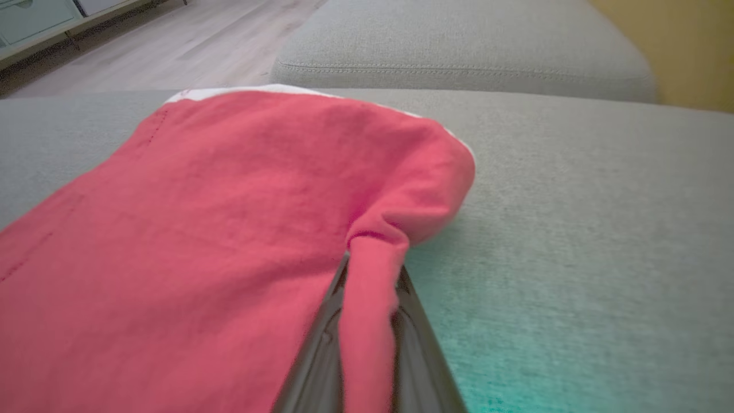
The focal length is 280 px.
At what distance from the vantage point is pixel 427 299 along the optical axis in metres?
0.109

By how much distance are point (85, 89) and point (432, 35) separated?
5.503ft

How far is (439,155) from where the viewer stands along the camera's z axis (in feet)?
0.327

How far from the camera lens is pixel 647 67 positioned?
35.9 cm

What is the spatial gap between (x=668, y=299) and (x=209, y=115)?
20.2cm

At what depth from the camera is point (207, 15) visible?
1.905 meters

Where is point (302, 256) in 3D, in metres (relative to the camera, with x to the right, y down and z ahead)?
(-0.022, 0.009, 0.095)

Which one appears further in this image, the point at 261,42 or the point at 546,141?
the point at 261,42

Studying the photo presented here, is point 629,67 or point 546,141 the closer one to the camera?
point 546,141

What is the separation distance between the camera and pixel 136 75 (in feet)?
4.249

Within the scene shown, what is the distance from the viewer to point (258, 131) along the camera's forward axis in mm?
109

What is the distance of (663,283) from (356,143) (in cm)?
13.6

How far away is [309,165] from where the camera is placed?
108 mm

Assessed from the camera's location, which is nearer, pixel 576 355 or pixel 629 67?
pixel 576 355

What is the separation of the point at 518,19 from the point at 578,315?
46.2cm

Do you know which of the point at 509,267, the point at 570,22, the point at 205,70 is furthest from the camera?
the point at 205,70

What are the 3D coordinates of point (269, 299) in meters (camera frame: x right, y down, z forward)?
(-0.031, 0.022, 0.090)

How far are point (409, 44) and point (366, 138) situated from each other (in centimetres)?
35.4

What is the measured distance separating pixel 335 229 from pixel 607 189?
0.148 meters

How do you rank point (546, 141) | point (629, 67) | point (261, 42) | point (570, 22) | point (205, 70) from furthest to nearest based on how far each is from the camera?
point (261, 42) > point (205, 70) > point (570, 22) > point (629, 67) > point (546, 141)

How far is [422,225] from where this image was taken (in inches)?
3.56

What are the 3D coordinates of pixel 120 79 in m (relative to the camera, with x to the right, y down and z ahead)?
(-1.165, -0.707, 1.280)

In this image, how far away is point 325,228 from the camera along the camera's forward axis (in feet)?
0.338
